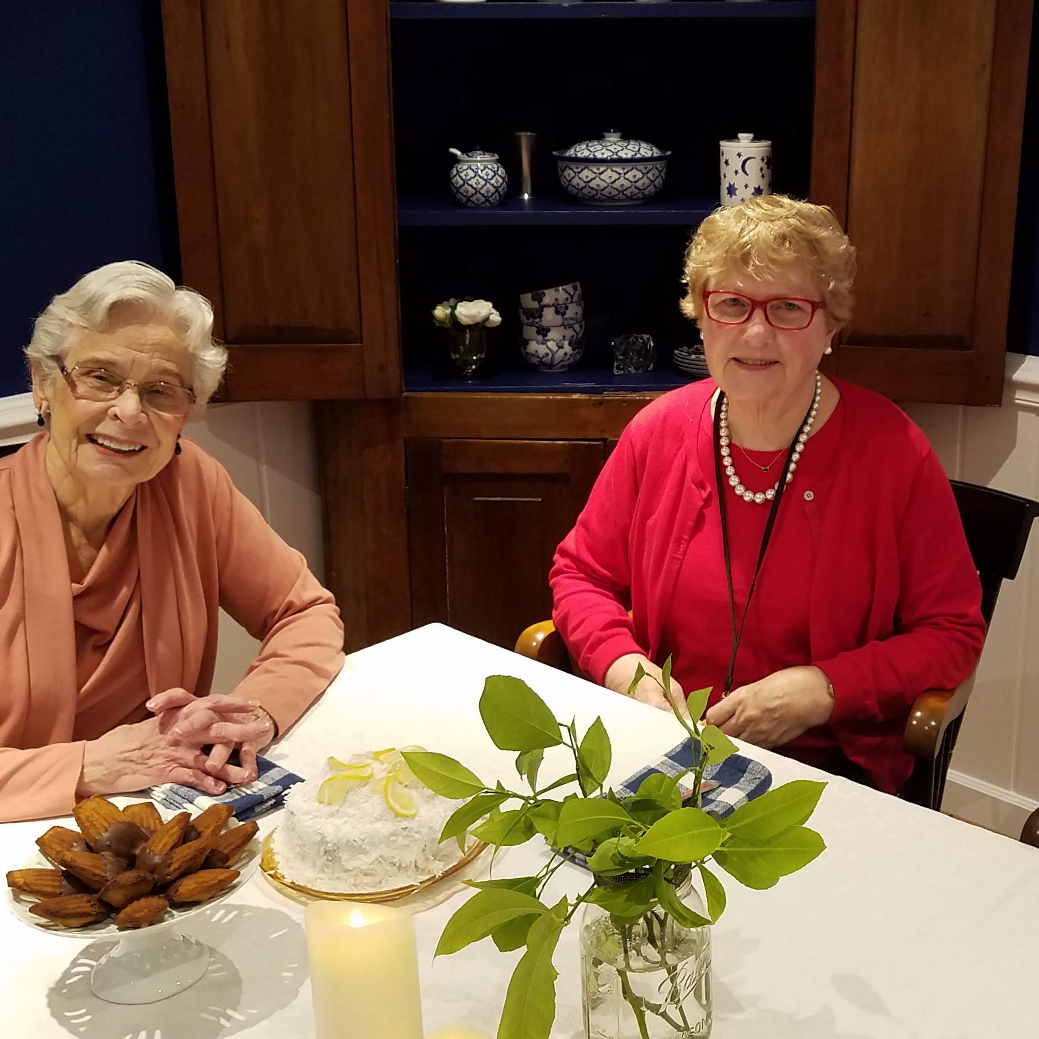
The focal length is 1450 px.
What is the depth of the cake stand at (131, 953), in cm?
116.7
